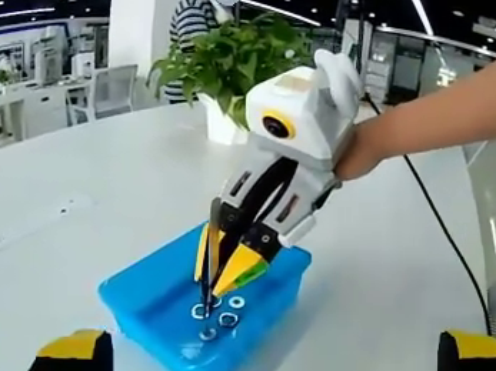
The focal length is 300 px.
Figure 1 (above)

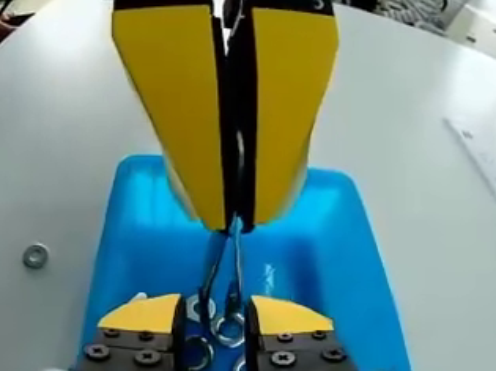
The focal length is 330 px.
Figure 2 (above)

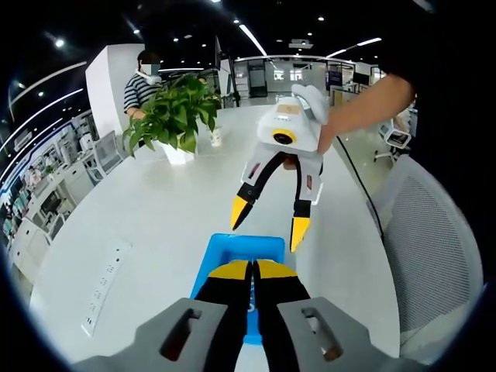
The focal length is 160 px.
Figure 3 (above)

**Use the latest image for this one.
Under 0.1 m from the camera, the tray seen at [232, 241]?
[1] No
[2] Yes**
[1]

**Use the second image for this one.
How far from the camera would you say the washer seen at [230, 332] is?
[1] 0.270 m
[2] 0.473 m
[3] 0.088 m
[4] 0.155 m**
[4]

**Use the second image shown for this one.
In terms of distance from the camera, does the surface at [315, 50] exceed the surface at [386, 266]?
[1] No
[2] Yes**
[1]

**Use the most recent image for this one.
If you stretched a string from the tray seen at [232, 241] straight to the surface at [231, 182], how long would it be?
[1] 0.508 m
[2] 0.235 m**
[2]

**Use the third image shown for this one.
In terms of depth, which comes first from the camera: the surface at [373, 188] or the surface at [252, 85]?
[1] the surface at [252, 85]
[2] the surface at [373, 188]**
[2]

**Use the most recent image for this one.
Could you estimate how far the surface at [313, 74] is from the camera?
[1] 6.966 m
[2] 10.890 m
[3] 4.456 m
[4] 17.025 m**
[3]

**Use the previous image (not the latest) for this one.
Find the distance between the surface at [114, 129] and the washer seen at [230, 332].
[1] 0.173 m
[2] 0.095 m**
[1]

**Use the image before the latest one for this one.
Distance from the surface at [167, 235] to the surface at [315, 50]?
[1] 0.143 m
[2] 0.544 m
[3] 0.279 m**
[1]

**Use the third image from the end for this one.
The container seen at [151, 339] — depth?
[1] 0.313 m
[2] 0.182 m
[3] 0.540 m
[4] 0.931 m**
[2]

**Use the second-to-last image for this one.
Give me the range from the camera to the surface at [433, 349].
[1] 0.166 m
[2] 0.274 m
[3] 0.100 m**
[1]

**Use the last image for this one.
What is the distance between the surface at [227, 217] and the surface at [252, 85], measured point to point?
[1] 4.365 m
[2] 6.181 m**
[2]

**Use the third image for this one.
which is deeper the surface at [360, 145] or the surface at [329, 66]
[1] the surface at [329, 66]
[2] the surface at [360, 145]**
[1]

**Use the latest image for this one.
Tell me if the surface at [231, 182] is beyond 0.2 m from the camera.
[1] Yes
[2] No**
[1]

